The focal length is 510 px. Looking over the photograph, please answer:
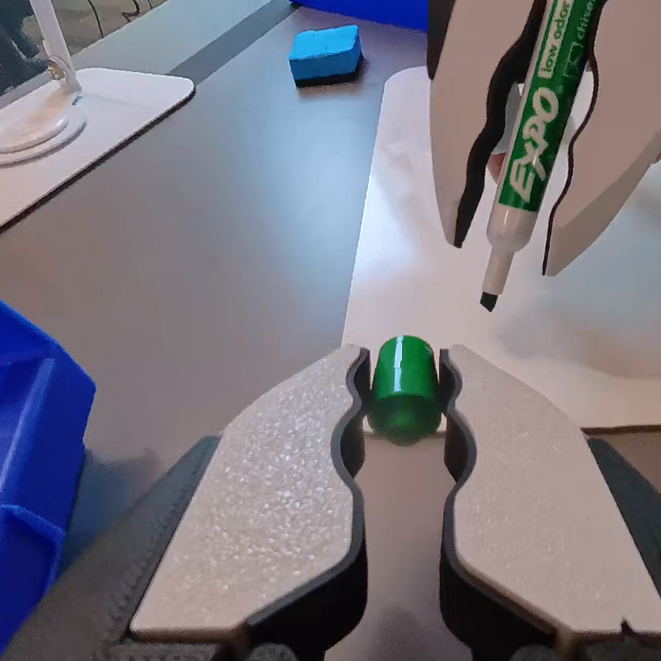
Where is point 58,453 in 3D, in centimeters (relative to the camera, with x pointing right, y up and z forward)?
(-8.9, -4.3, 18.3)

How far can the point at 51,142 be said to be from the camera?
0.430m

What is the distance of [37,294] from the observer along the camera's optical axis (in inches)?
12.42

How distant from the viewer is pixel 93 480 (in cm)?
21.5

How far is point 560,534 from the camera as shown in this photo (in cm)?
6.9

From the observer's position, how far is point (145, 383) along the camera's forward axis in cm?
24.7

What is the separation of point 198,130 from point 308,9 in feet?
0.748

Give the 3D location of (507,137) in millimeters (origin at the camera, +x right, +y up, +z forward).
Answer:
(75, 78, 213)

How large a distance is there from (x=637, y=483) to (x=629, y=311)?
153 millimetres

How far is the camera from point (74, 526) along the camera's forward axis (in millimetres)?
203

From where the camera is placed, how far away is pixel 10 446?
16.7cm

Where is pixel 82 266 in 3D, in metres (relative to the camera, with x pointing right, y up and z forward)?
(-0.137, 0.032, 0.324)

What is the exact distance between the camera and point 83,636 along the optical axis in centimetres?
6.3

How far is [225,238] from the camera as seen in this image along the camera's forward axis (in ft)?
1.026
